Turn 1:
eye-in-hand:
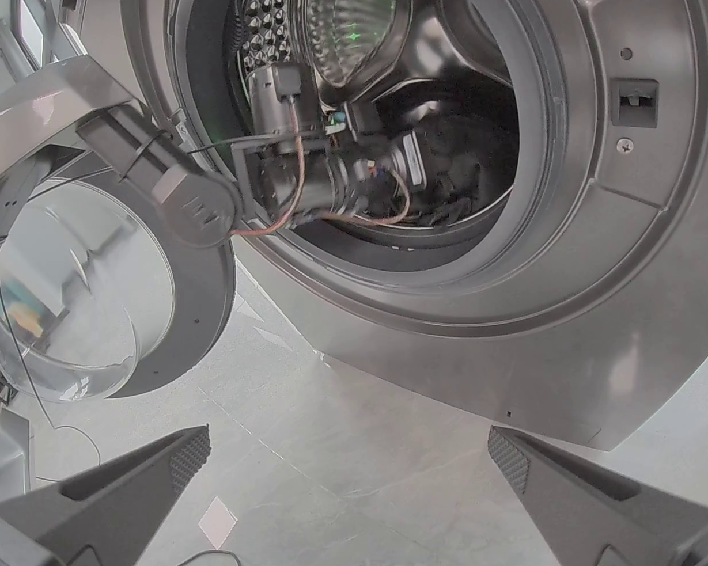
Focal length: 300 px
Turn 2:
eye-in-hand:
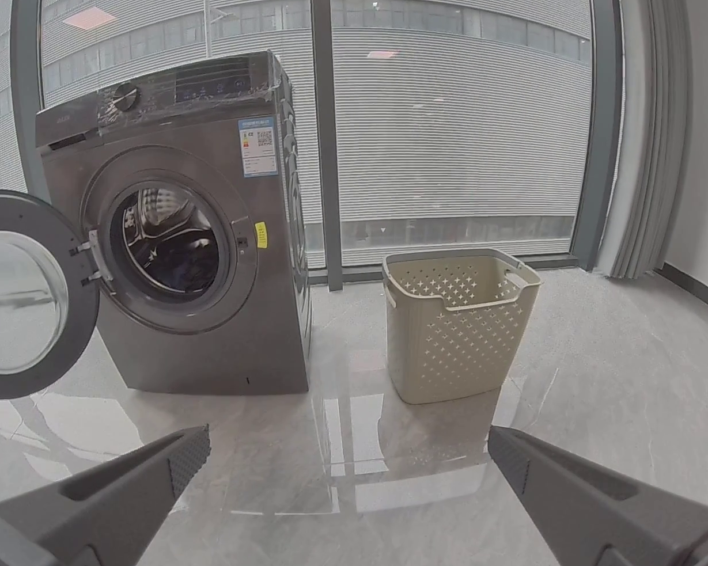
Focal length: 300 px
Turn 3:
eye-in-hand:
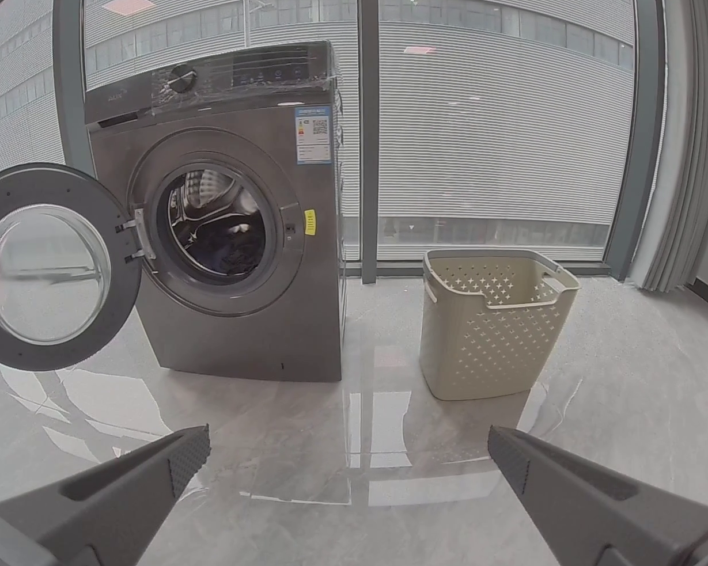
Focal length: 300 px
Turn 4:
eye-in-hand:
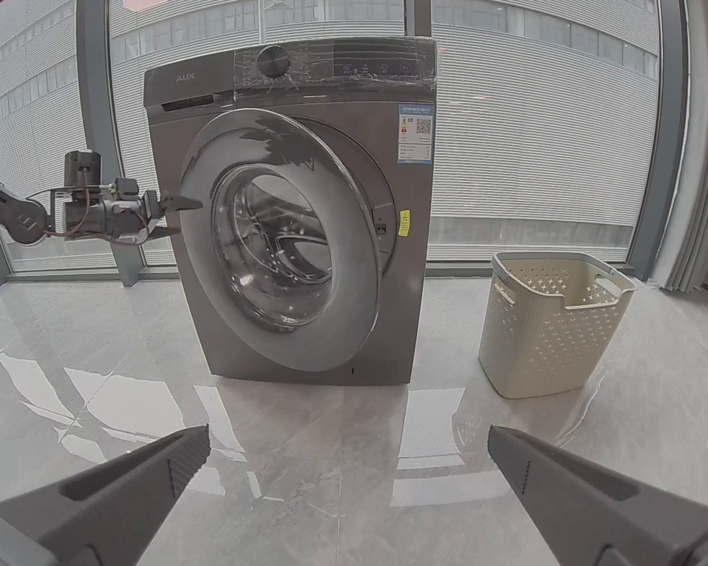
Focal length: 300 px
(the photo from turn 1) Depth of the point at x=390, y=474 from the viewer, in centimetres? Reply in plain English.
The depth is 44.4 centimetres.
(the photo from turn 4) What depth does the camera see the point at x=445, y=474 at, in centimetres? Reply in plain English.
58.8 centimetres.
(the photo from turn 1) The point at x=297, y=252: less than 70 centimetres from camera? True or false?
True.
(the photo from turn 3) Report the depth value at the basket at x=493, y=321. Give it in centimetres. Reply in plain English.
The depth is 64.5 centimetres.
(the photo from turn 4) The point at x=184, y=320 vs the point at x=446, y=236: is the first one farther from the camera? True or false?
False.
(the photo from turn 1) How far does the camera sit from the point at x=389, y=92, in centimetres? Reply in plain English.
Close to 41.9 centimetres.
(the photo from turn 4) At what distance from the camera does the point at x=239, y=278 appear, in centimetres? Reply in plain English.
About 66.7 centimetres.
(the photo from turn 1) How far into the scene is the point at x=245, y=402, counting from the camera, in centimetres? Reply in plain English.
I'd estimate 66.7 centimetres.
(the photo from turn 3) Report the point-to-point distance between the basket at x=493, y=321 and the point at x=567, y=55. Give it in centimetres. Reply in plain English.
Straight line: 137.5 centimetres.
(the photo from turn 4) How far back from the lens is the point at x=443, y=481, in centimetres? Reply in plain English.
That's 57.3 centimetres.
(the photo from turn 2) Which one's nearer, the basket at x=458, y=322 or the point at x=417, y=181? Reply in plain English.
The nearer one is the basket at x=458, y=322.
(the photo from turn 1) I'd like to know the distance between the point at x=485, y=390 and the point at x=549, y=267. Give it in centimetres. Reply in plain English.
About 23.7 centimetres.
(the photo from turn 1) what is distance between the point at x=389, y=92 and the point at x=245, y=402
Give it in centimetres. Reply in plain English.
Close to 71.2 centimetres.
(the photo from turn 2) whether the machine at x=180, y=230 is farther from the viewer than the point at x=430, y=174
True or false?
False.
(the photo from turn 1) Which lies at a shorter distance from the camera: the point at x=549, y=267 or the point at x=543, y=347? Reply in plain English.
The point at x=549, y=267 sits closer.
